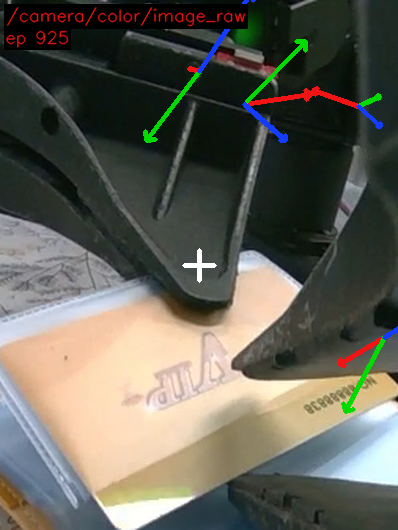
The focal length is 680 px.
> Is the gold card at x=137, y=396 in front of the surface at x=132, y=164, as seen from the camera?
Yep
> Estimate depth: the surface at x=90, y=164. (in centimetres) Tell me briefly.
Around 19.8 centimeters.
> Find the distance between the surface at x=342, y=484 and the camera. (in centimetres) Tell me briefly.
11.8 centimeters from the camera.
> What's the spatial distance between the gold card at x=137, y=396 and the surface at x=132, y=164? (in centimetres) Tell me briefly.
Straight line: 8.8 centimeters.
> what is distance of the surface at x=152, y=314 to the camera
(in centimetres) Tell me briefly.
That's 16.9 centimeters.
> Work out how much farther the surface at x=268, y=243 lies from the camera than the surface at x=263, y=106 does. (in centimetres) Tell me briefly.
Roughly 21.8 centimeters farther from the camera.
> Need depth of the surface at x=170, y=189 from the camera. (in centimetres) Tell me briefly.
Estimated at 20.2 centimeters.
